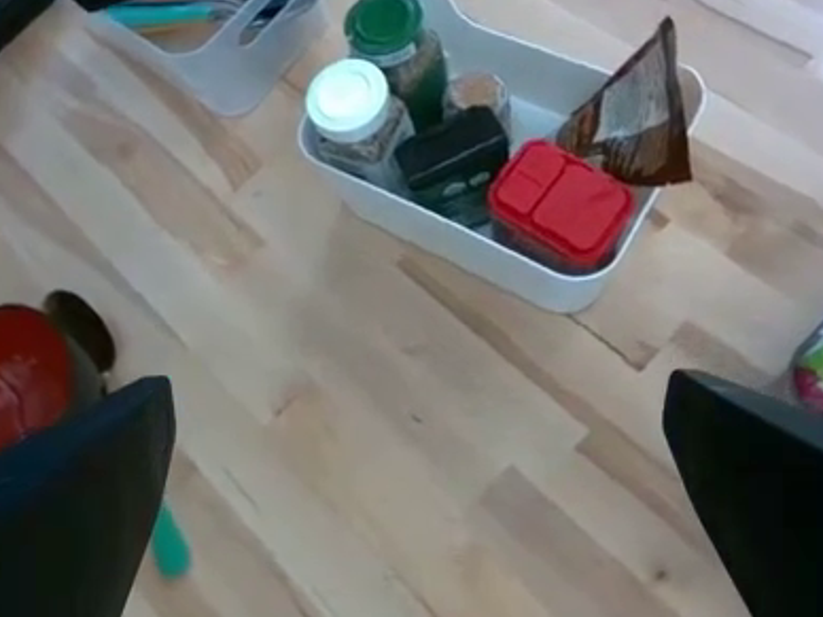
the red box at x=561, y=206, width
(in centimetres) 6.7
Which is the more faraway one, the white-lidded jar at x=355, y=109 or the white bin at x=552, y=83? white bin
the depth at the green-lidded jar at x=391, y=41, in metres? 0.369
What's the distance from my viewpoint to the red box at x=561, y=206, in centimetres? 34.2
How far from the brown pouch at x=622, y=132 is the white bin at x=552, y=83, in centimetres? 8.4
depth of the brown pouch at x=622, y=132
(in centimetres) 36.7
